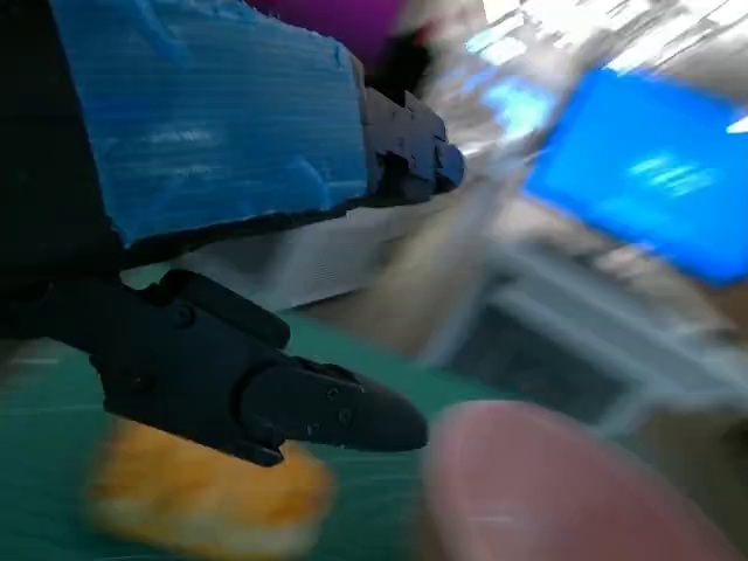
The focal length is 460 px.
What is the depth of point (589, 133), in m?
1.156
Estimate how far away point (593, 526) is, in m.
0.321
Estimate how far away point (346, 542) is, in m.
0.263
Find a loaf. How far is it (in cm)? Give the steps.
Location: (205, 492)
Edges: (89, 480), (326, 511)
Apparent span = √((326 − 89)² + (511 − 480)²) = 239 px
Physical span ≈ 13.0 cm
Distance from the camera = focal length × physical span ÷ apparent span = 460 × 13.0 ÷ 239 = 25.0 cm
